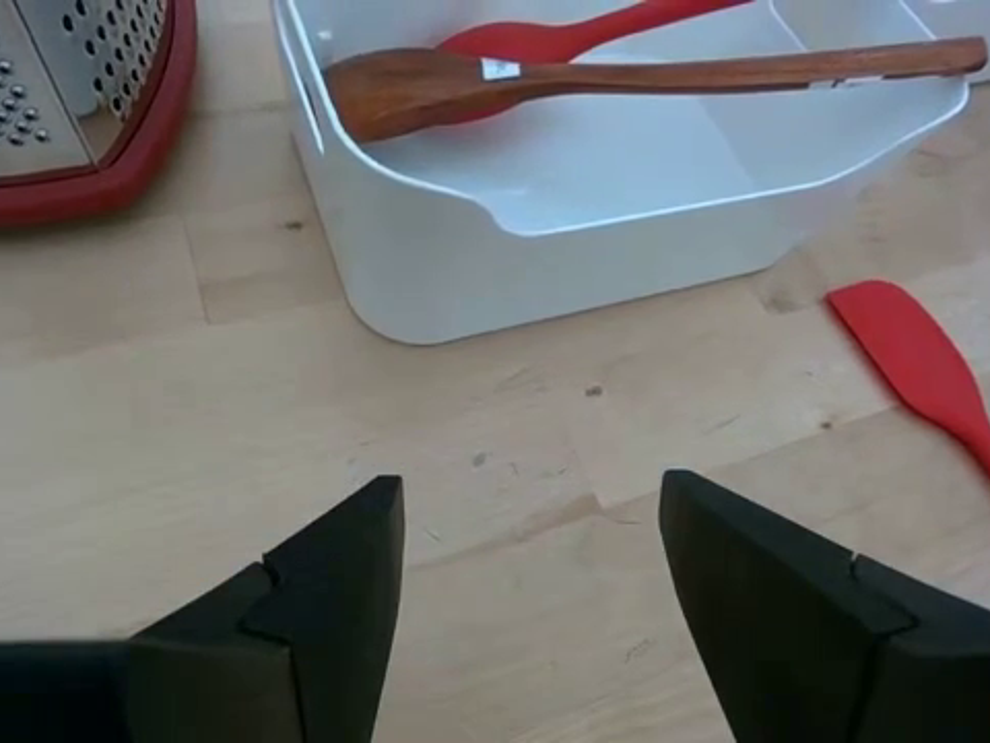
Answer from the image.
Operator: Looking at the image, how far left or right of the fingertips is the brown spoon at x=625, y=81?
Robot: 4.2 centimetres to the right
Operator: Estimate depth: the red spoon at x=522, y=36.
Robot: 24.2 centimetres
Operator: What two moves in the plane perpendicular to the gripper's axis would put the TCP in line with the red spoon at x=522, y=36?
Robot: 1.0 centimetres to the right and 9.0 centimetres up
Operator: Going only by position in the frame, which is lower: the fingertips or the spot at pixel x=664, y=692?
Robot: the spot at pixel x=664, y=692
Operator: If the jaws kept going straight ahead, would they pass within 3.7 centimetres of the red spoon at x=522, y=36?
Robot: no
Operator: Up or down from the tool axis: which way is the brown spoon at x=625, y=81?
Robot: up
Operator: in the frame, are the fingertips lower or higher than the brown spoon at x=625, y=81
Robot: lower
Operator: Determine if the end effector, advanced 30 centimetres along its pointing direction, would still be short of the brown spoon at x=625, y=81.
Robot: no
